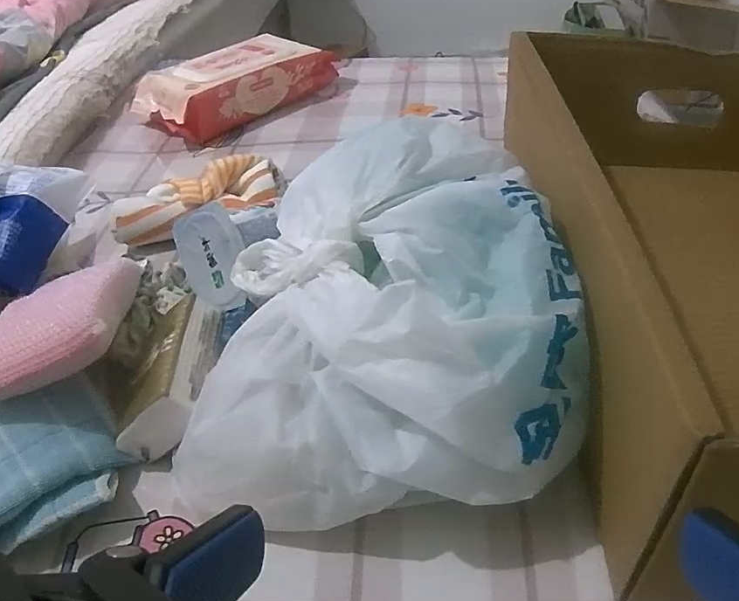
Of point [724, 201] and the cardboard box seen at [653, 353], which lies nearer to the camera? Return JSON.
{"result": "cardboard box seen at [653, 353]"}
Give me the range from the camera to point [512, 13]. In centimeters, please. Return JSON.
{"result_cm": 192.5}
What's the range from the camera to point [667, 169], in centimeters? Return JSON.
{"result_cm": 46.4}
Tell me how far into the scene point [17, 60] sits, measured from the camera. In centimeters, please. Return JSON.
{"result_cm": 73.0}
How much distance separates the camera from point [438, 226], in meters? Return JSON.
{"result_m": 0.263}
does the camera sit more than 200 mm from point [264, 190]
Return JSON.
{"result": true}
